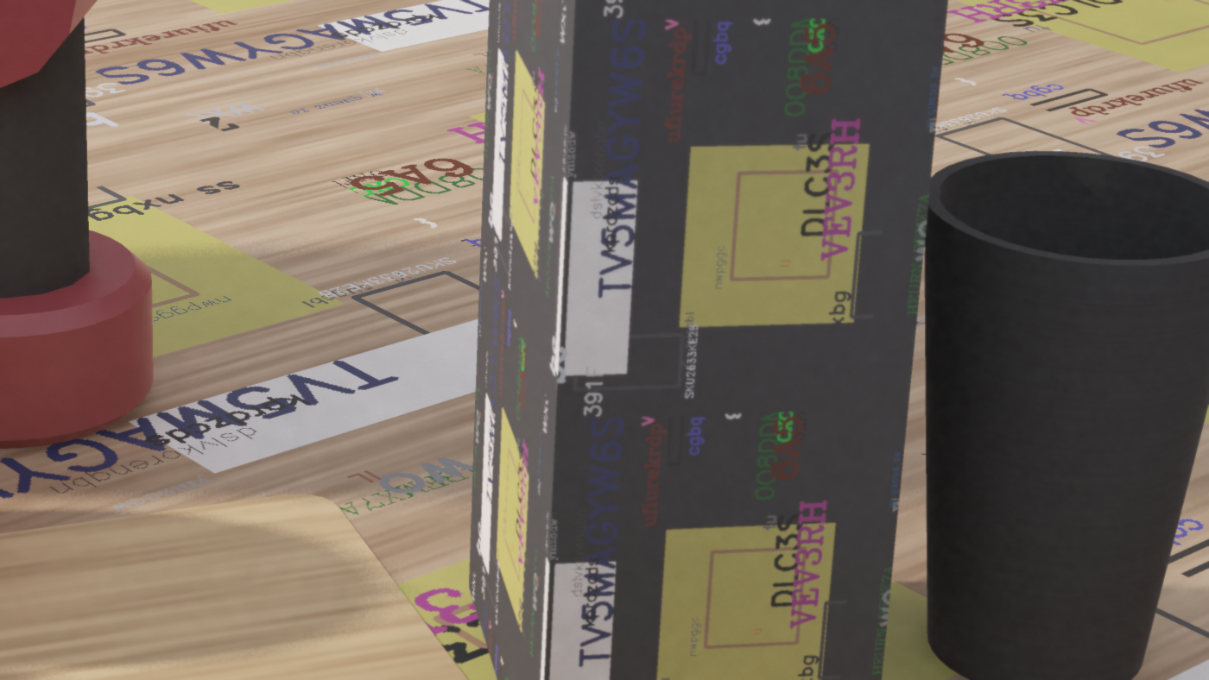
Tell which is farther away: point 702,2 or point 1091,166.
Answer:
Looks like point 1091,166.
how far away is the cup at 1059,406 from the camera in this shot
Answer:
58.6 cm from the camera.
how far away is point 610,205 from the camera in this shot
Answer:
The camera is 51.9 cm from point 610,205.
Does point 16,330 appear deeper in the image than point 764,642?
Answer:
Yes
